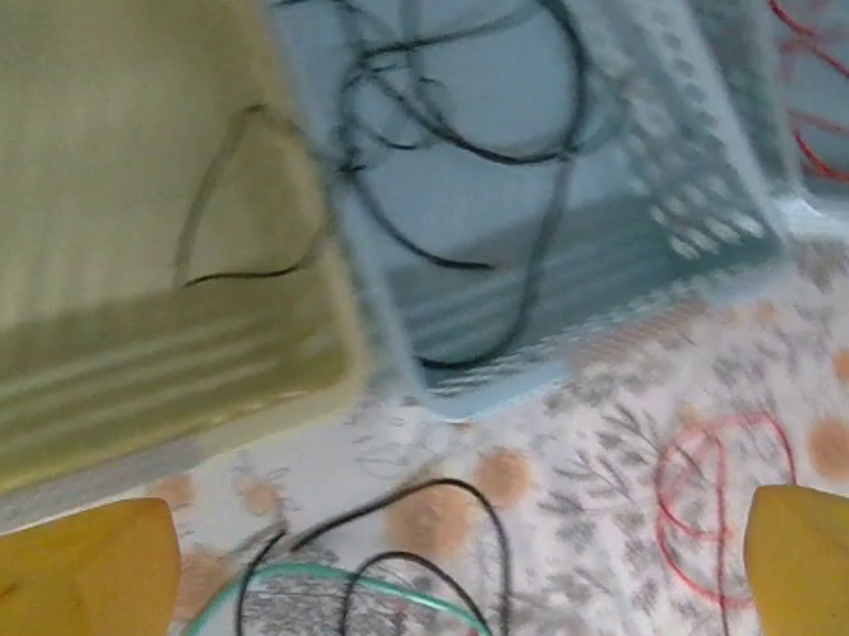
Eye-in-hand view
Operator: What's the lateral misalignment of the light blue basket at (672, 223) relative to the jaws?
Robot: 124mm right
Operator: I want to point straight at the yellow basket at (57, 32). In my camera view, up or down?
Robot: Up
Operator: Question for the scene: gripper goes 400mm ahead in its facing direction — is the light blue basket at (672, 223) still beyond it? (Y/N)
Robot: N
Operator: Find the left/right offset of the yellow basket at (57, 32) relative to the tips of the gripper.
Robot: 184mm left
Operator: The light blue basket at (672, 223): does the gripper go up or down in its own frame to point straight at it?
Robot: Down
